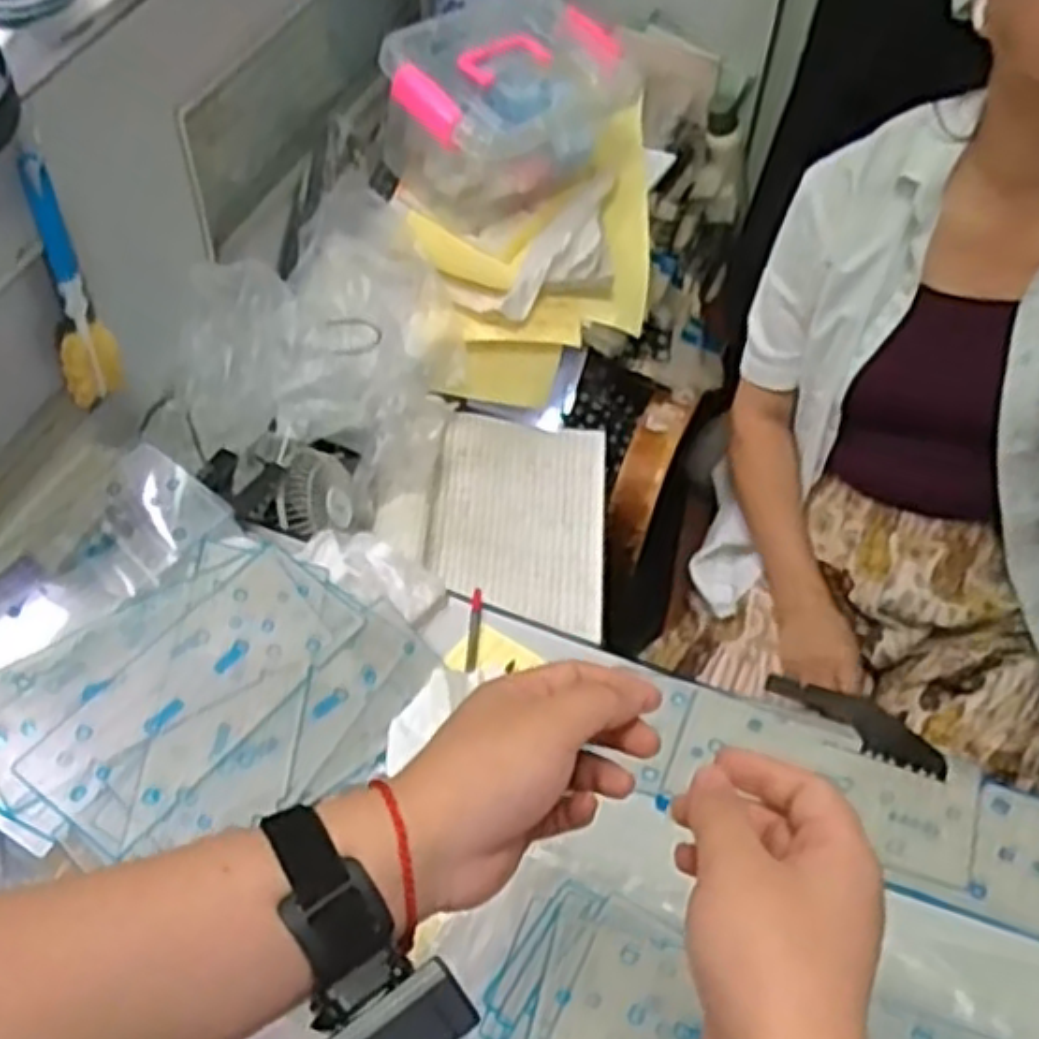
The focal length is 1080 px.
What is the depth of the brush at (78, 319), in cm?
84.9
